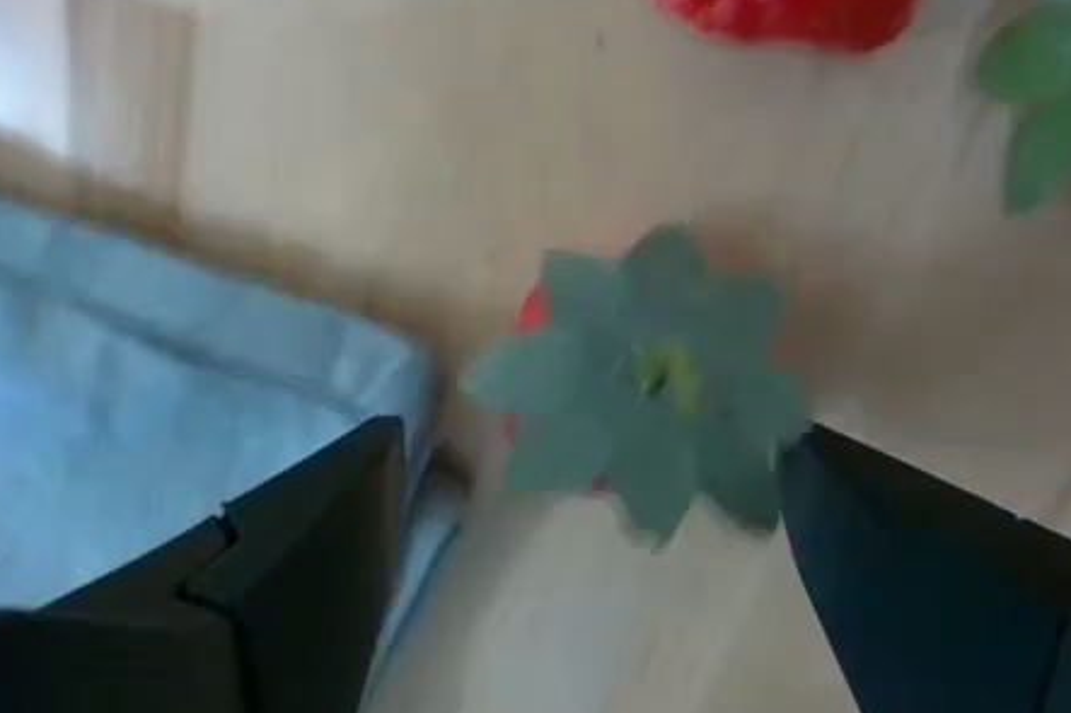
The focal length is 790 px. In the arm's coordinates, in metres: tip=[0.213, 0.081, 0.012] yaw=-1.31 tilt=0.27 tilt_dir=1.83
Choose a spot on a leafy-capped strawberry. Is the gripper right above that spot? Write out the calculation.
Leafy-capped strawberry: at (649, 378)
Spot straight below the gripper: (593, 450)
Error right in the picture ~ 0.008 m
Error up in the picture ~ 0.015 m
Picture right, in the arm's axes = (cos(yaw), sin(yaw)) = (cos(-1.31), sin(-1.31)) = (0.258, -0.966)
Picture up, in the arm's axes = (-sin(yaw), cos(yaw)) = (0.966, 0.258)
Move = error right * picture right + error up * picture up = 0.008 * (0.258, -0.966) + 0.015 * (0.966, 0.258) = (0.017, -0.004) m
Target = tip + move = (0.213, 0.081) + (0.017, -0.004) = (0.230, 0.077) m
Distance to move = sqrt(0.017**2 + (-0.004)**2) = 0.017 m
Lined up (within 0.02 m)? 0.017 < 0.02, so yes
